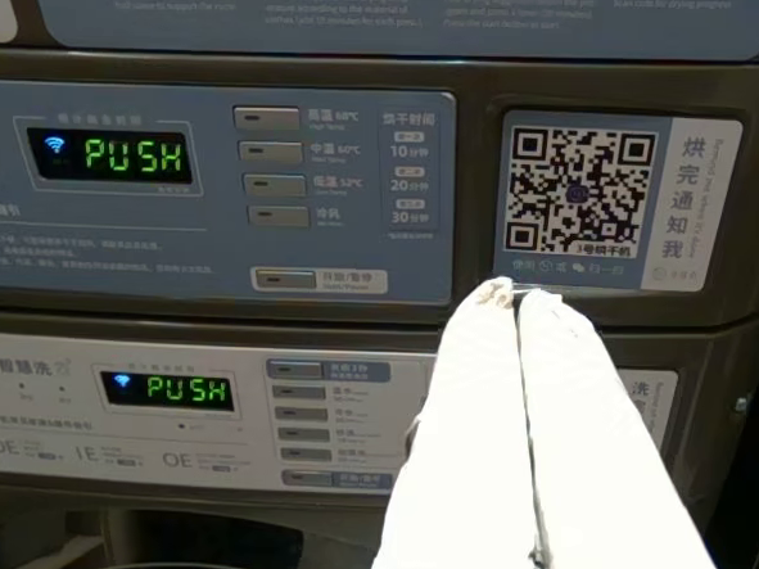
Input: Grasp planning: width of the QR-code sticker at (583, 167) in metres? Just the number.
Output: 0.062
